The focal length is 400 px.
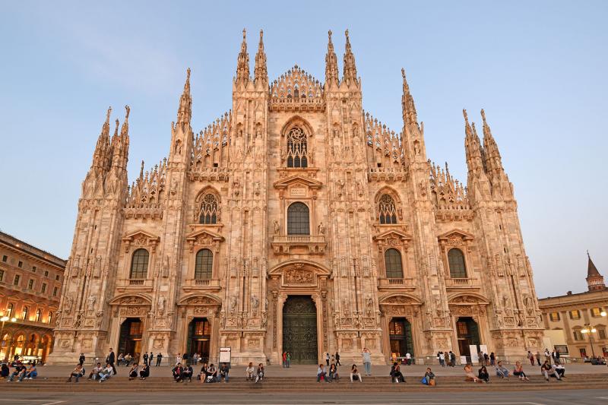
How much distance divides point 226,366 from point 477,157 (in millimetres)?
26361

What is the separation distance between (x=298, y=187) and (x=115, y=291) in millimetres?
16197

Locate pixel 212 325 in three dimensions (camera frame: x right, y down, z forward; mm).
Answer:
(-6702, 9010, 29219)

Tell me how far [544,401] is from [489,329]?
657 inches

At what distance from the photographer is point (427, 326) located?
28.8 metres

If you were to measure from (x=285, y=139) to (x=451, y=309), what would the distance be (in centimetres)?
1950

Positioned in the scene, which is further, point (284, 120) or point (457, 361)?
point (284, 120)

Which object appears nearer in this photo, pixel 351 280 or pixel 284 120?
pixel 351 280

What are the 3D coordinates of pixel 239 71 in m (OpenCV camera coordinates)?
(-5.89, -11.92, 36.19)

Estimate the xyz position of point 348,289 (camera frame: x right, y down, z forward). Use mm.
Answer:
(3259, 6406, 29266)

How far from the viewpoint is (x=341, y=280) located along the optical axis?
1162 inches

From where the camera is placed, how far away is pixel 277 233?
31.5 meters

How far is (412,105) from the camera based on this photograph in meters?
35.6

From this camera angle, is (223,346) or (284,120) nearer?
(223,346)

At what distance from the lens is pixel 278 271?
3025 centimetres

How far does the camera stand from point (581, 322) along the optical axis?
180 feet

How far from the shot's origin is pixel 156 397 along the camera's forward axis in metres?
16.2

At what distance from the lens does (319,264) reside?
1193 inches

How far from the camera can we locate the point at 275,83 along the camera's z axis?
37062 millimetres

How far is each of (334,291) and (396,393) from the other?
40.6ft

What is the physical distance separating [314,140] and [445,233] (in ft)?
44.2
